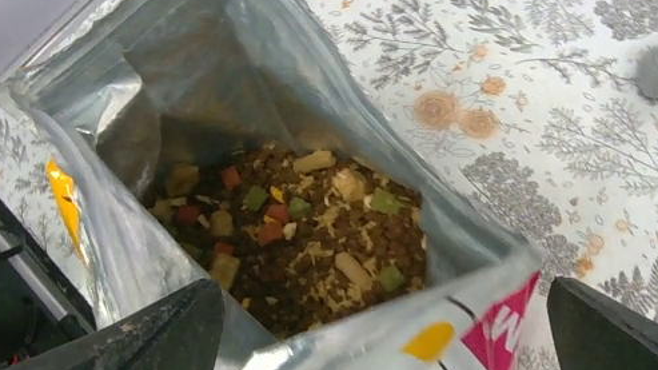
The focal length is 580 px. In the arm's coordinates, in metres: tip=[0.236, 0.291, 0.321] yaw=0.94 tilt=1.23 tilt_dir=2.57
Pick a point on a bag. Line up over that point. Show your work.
Bag: at (203, 75)
Going straight down, the gripper lands at: (410, 326)
Error right in the image ≈ -0.107 m
Error up in the image ≈ 0.133 m
Image right, in the arm's axes = (cos(yaw), sin(yaw)) = (cos(0.94), sin(0.94)) = (0.590, 0.808)
Image up, in the arm's axes = (-sin(yaw), cos(yaw)) = (-0.808, 0.590)
Move = error right × image right + error up × image up = -0.107 × (0.590, 0.808) + 0.133 × (-0.808, 0.590) = (-0.171, -0.008) m
Goal = tip + move = (0.236, 0.291) + (-0.171, -0.008) = (0.065, 0.283) m
Length of the move = √((-0.171)² + (-0.008)²) = 0.171 m
Already lined up (within 0.02 m)? 0.171 ≥ 0.02, so no
